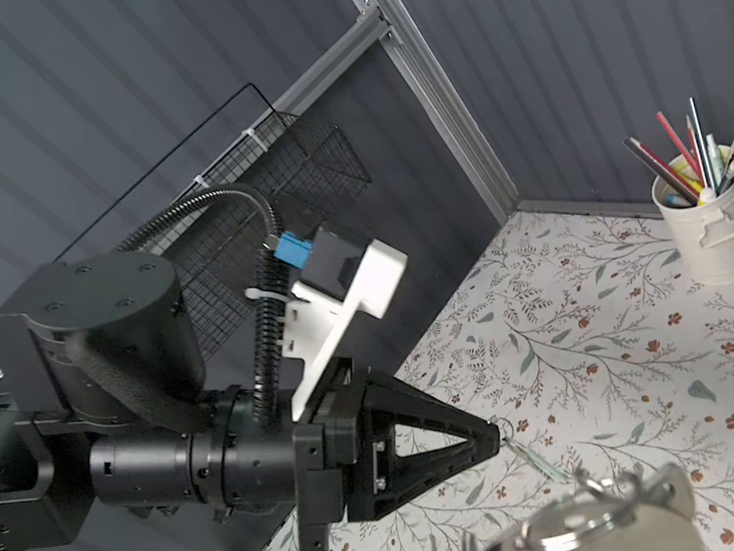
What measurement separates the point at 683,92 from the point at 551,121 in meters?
0.220

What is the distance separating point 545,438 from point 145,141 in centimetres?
59.4

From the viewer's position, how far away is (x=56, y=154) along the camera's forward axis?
27.15 inches

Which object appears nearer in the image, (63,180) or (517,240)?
(63,180)

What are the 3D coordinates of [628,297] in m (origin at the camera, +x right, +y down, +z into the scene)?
(0.331, 0.025, 0.603)

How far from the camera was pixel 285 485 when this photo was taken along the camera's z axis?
0.271 metres

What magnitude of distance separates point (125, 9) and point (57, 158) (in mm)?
183

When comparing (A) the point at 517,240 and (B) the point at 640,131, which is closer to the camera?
(B) the point at 640,131

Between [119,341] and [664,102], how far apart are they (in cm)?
60.9

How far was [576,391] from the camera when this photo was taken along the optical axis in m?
0.569

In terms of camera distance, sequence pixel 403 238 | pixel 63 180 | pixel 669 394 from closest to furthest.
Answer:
pixel 669 394 → pixel 63 180 → pixel 403 238

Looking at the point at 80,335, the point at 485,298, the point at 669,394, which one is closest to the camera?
the point at 80,335

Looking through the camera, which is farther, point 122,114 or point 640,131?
point 122,114

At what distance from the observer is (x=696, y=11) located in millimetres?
475

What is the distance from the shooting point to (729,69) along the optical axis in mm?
487

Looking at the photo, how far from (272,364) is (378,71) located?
67.2cm

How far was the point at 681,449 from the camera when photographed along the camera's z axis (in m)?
0.438

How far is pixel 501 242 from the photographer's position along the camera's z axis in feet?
2.896

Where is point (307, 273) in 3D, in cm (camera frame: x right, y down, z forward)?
(-2.6, 0.0, 26.2)

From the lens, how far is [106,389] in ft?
0.820

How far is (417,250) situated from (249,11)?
1.329 feet

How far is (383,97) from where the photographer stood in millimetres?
852

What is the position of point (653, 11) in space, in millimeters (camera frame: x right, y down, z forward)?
(304, -264, 511)
